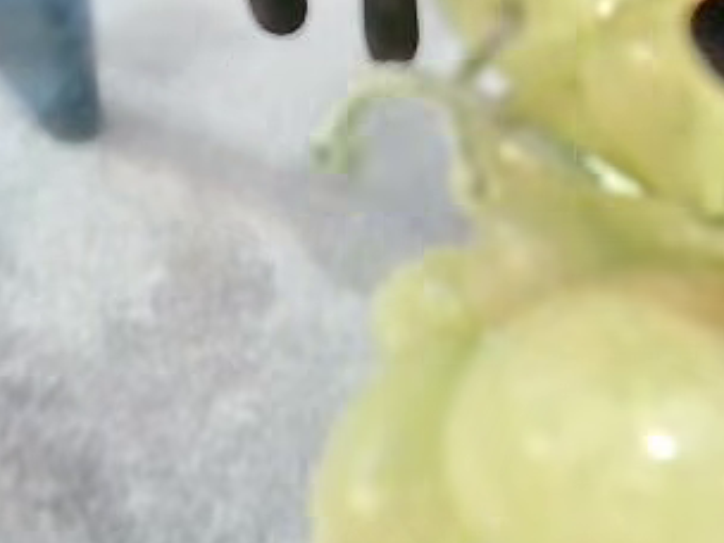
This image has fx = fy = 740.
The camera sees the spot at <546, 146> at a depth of 8.5 centimeters.
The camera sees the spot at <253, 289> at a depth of 56.6 centimeters.
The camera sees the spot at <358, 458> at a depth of 7.7 centimeters.
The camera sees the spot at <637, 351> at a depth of 6.3 centimeters.
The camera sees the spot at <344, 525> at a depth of 7.7 centimeters.
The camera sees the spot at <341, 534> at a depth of 7.8 centimeters.
